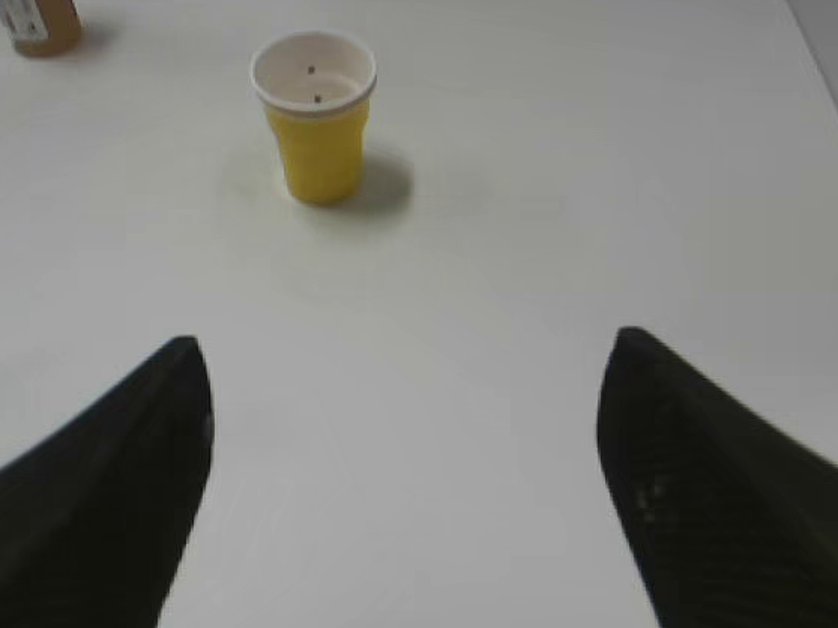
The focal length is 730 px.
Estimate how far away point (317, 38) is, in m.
0.435
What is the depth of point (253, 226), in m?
0.448
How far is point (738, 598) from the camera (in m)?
0.082
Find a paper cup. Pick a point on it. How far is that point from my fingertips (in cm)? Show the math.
Where the fingertips would meet: pixel (410, 394), depth ≈ 12.1 cm
Paper cup: pixel (316, 134), depth ≈ 40.8 cm
Forward = object depth - fingertip depth = 40.8 - 12.1 = 28.7 cm
Right of the fingertips ≈ -5.5 cm
Down from the fingertips ≈ -8.4 cm
Straight-line distance = √(forward² + right² + down²) = √(28.7² + (-5.5)² + (-8.4)²) = 30.4 cm
